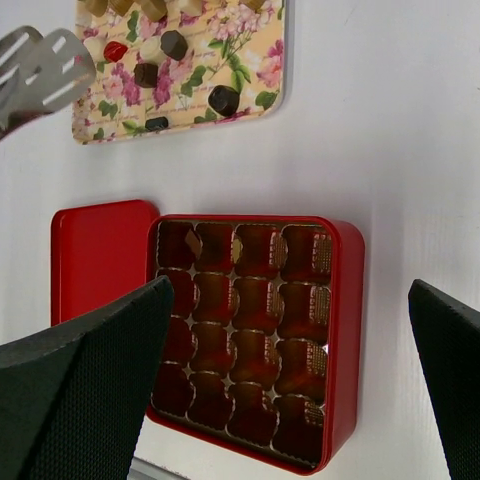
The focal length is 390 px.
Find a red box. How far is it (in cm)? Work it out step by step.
Pixel: (247, 330)
Edges: (193, 435), (214, 215)
Size in pixels = √((214 − 193)² + (435 − 215)²) = 221 px
True size ≈ 18.2 cm
Distance = focal length × true size ÷ size in pixels = 390 × 18.2 ÷ 221 = 32.1 cm
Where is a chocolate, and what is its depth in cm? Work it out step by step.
Pixel: (225, 97)
Edges: (211, 94), (237, 107)
Size in pixels = √((237 − 211)² + (107 − 94)²) = 29 px
True size ≈ 2.7 cm
Distance = focal length × true size ÷ size in pixels = 390 × 2.7 ÷ 29 = 36.3 cm
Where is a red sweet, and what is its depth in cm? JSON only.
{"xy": [116, 50], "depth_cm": 44.9}
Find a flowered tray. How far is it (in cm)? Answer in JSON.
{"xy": [236, 44], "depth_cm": 37.5}
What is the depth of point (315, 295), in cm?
32.0
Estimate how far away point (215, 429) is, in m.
0.32
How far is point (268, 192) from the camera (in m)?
0.36
